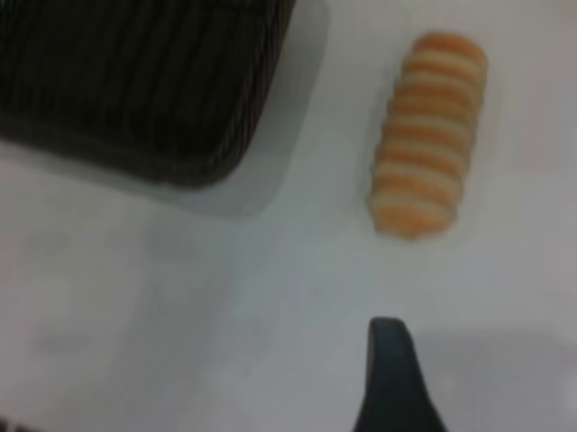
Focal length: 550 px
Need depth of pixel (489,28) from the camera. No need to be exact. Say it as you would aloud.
four hundred twenty-four millimetres
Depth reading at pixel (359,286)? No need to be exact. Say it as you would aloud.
three hundred ninety-five millimetres
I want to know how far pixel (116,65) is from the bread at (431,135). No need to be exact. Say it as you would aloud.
two hundred seventy-one millimetres
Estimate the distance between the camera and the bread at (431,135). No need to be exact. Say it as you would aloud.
three hundred seventy millimetres
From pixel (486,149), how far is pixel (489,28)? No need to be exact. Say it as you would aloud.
ninety-nine millimetres
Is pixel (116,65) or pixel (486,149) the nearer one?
pixel (486,149)
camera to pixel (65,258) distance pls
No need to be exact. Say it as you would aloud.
four hundred forty-two millimetres
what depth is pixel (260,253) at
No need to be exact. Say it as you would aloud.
four hundred fourteen millimetres
